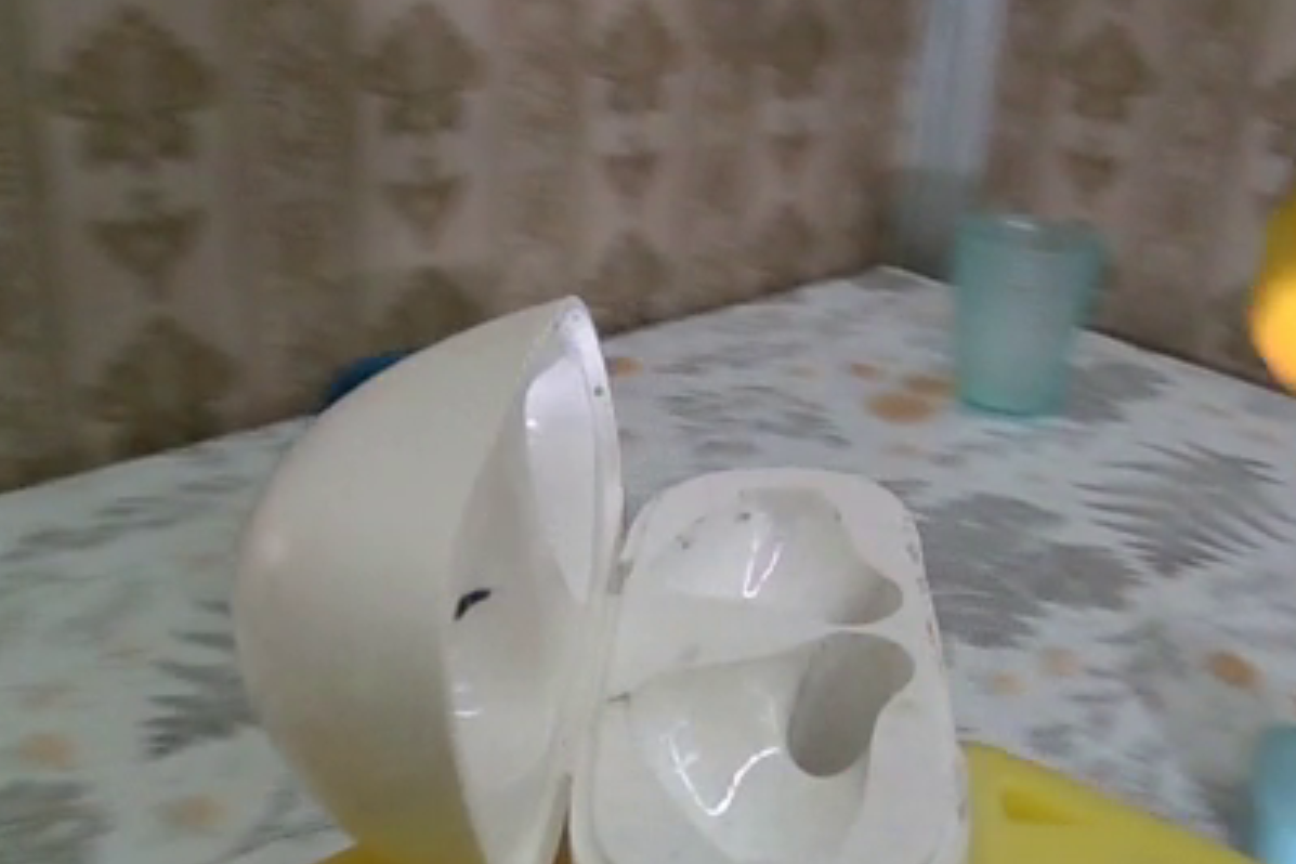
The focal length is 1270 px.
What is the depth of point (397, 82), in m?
0.62
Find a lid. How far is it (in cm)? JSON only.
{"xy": [433, 534], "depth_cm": 6.1}
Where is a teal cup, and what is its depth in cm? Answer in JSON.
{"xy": [1024, 267], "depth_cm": 65.4}
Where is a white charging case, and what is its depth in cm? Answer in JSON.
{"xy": [699, 696], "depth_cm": 6.8}
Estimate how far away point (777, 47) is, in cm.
81.3
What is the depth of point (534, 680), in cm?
6.8
